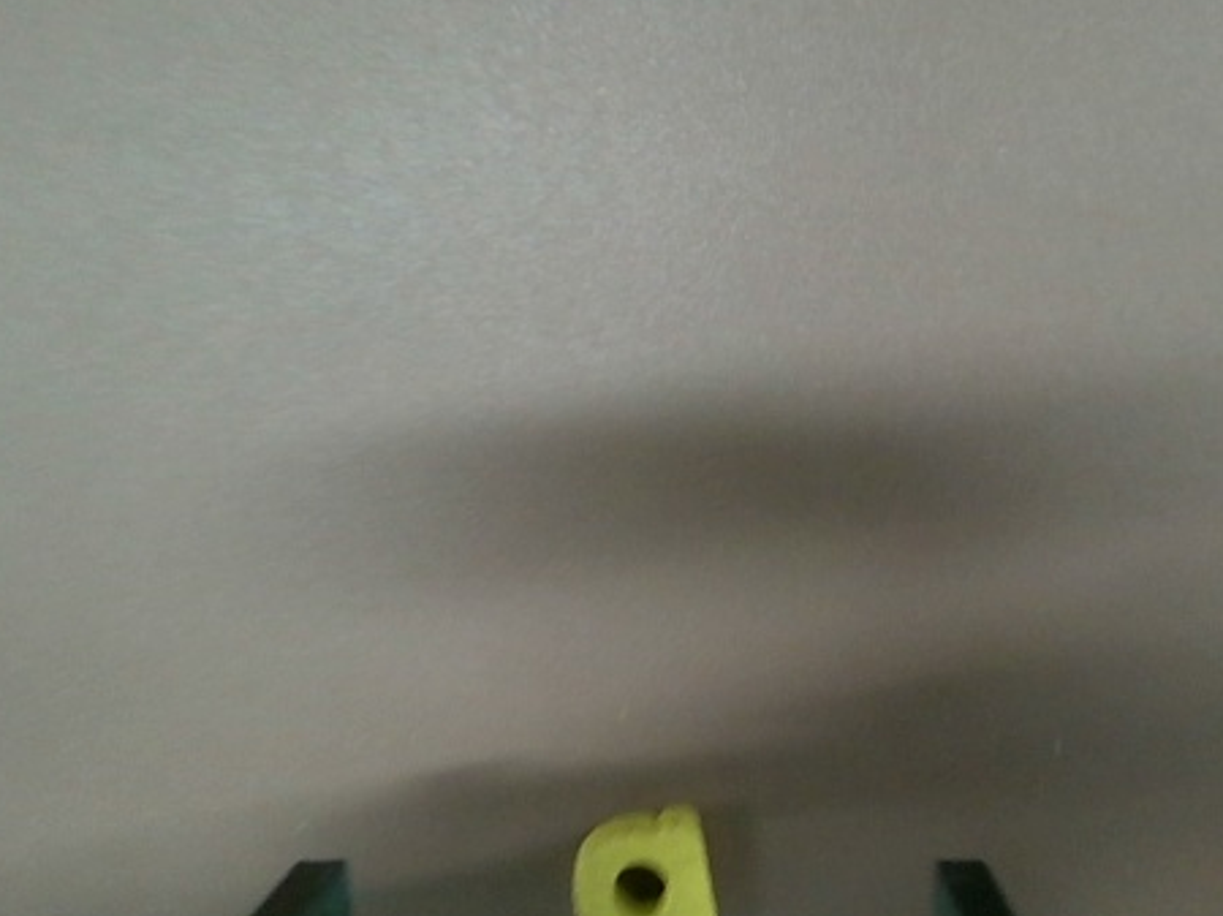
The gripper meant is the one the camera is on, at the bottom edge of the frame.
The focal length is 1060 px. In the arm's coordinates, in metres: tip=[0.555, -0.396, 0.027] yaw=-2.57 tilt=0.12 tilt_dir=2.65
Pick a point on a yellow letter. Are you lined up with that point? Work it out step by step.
Yellow letter: at (640, 876)
Spot straight below the gripper: (643, 787)
Gap right in the image ≈ -0.001 m
Gap up in the image ≈ -0.017 m
Image right, in the arm's axes = (cos(yaw), sin(yaw)) = (cos(-2.57), sin(-2.57)) = (-0.841, -0.541)
Image up, in the arm's axes = (-sin(yaw), cos(yaw)) = (0.541, -0.841)
Move = gap right * image right + gap up * image up = -0.001 * (-0.841, -0.541) + (-0.017) * (0.541, -0.841) = (-0.008, 0.015) m
Target = tip + move = (0.555, -0.396) + (-0.008, 0.015) = (0.547, -0.381) m
Distance to move = sqrt((-0.008)^2 + 0.015^2) = 0.017 m
Lined up (within 0.02 m)? 0.017 < 0.02, so yes
